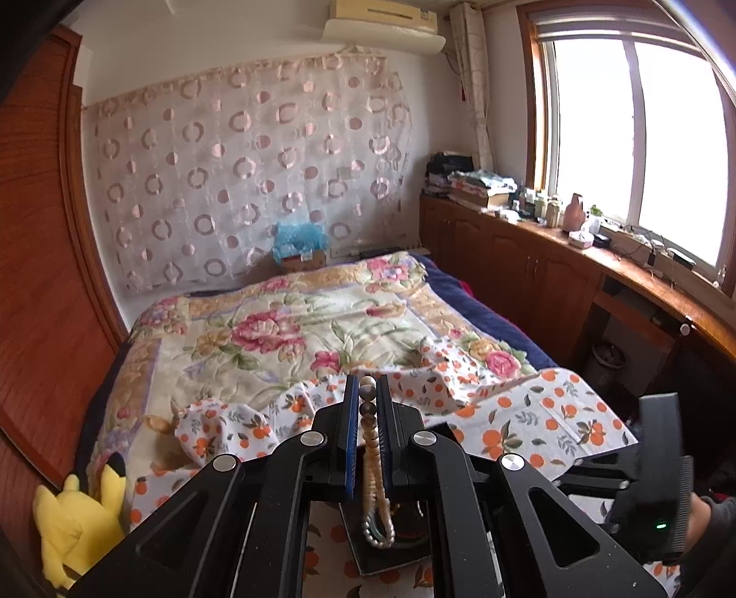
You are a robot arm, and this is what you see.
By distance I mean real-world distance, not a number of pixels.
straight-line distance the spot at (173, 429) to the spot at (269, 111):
70.5 in
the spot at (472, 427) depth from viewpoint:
12.7 in
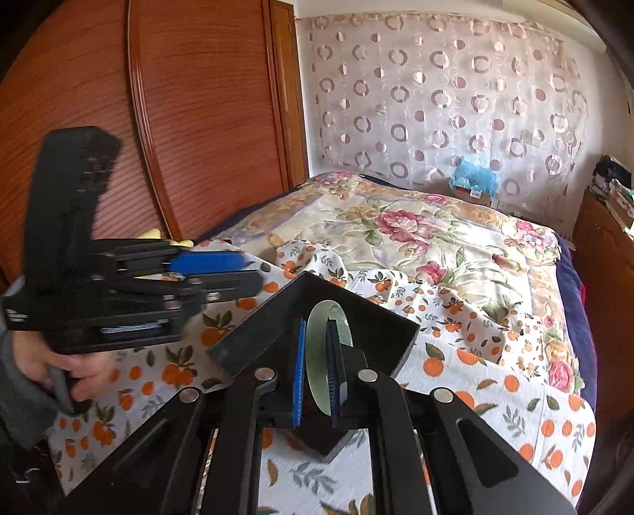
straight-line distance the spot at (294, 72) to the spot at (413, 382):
90.3 in
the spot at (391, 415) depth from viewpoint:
2.3 in
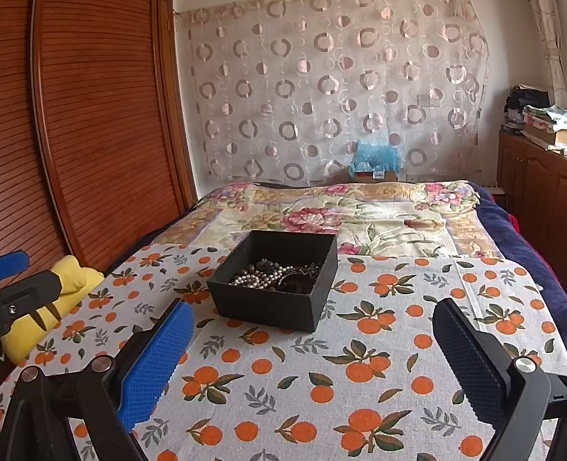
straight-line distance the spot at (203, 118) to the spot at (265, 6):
40.0 in
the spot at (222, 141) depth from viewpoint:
89.6 in
